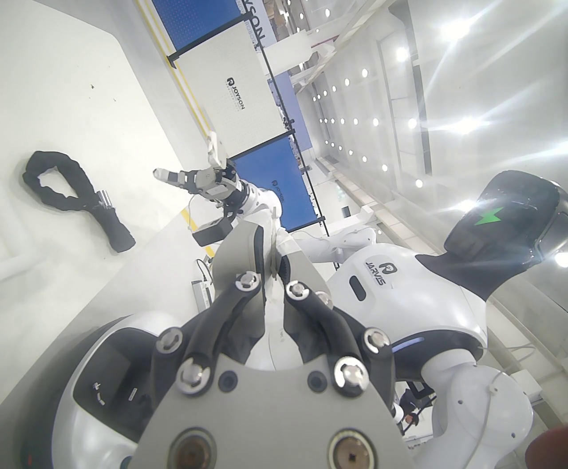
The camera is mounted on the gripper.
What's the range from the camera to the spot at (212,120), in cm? 297.3 cm
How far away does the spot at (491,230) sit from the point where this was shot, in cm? 40.2 cm
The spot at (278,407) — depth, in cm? 5.2 cm
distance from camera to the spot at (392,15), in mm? 4121 mm
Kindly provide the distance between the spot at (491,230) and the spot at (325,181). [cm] 629.6 cm
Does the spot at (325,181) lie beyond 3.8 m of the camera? yes
